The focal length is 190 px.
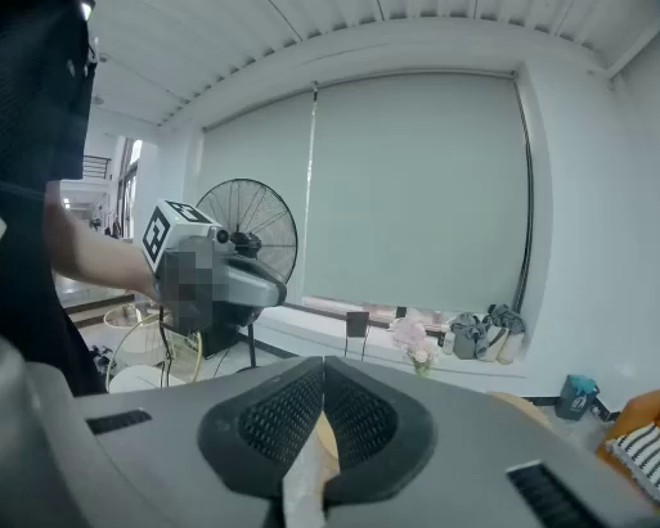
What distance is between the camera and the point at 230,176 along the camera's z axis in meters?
1.89

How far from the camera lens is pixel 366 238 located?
145.6 cm

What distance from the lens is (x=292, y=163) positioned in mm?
1601

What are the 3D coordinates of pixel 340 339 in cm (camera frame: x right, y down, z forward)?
(7.8, 57.1, 140.5)

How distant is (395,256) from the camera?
1400mm

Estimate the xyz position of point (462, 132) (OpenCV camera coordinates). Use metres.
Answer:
(0.990, -0.976, 1.119)

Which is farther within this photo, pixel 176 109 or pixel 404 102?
pixel 176 109

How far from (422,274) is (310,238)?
0.93 metres

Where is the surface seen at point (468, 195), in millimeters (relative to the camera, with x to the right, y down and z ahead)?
(995, -486, 1179)

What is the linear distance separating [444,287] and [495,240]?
20.27 inches

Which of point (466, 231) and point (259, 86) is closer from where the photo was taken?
point (466, 231)

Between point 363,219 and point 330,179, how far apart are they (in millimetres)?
433

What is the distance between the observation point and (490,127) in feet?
3.39

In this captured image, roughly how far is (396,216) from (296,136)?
3.767 ft

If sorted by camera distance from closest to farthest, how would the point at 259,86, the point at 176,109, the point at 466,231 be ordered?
the point at 466,231
the point at 259,86
the point at 176,109

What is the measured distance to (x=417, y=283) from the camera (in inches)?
54.07

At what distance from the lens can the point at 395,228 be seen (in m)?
1.38

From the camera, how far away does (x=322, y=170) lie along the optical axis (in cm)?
151.5

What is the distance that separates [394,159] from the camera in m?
1.32

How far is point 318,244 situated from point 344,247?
0.22 metres

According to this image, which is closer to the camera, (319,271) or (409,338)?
(409,338)

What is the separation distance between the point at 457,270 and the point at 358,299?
785 mm

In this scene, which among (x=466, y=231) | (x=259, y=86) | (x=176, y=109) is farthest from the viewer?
(x=176, y=109)
